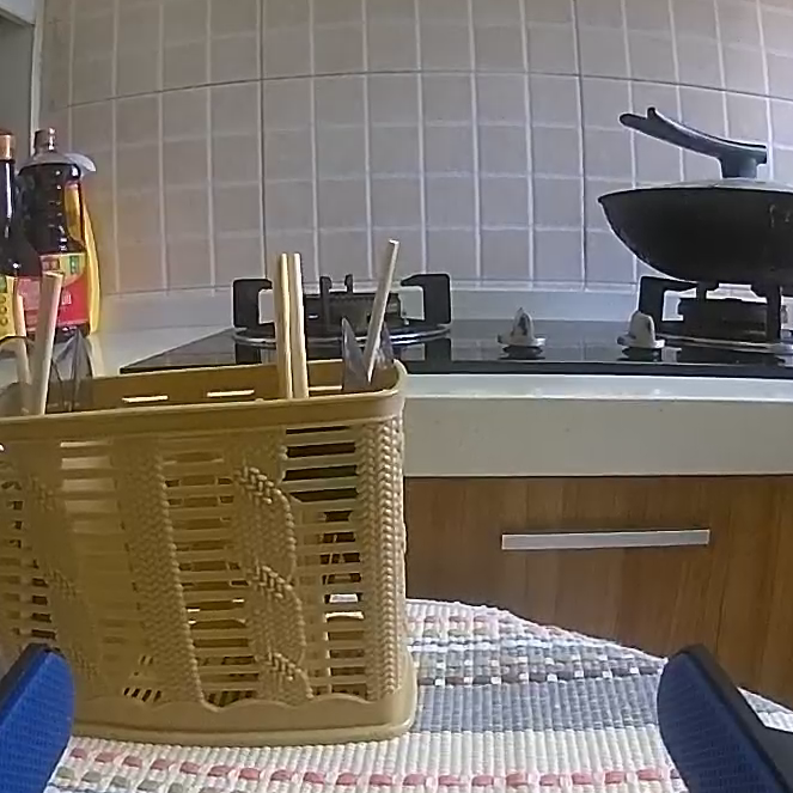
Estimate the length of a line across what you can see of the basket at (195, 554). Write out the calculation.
True span ≈ 16.1 cm
Opposite edges: (171, 370), (184, 741)
Apparent span = √((184 - 171)² + (741 - 370)²) = 371 px
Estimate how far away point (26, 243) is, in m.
0.809
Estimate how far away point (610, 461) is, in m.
0.439
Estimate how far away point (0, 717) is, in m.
0.076
